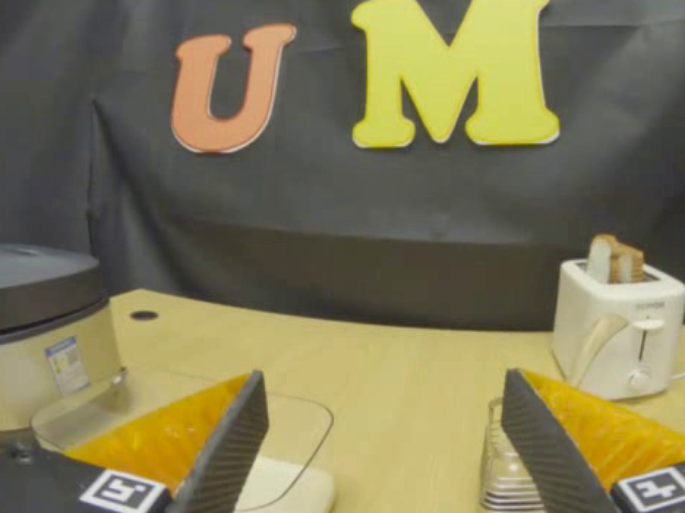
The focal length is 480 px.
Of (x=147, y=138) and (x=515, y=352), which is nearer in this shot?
(x=515, y=352)

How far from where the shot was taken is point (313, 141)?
845 millimetres

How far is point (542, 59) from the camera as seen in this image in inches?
24.59

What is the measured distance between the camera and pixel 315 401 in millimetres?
561

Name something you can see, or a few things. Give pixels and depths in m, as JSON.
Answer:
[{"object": "holder", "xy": [501, 469], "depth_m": 0.292}, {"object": "wooden table", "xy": [381, 352], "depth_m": 0.716}, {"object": "cooker", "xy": [6, 345], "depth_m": 0.335}, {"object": "rice dish", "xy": [277, 509], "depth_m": 0.318}]

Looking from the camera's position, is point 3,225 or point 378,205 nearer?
point 378,205

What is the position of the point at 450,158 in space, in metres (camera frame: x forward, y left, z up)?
(0.733, -0.170, 0.175)

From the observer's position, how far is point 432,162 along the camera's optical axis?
749 millimetres

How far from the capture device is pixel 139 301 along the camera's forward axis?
0.999m

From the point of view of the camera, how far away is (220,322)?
0.881 m

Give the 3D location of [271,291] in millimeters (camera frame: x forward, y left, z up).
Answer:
(952, 140, -79)

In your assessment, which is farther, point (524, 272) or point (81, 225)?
point (81, 225)

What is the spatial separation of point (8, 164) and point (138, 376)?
757 mm

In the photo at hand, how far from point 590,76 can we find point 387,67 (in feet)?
1.119

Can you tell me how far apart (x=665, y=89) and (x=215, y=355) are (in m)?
0.799

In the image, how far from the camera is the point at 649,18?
0.520 metres

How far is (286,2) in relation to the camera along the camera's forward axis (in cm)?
86.1

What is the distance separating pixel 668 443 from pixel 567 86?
674 millimetres
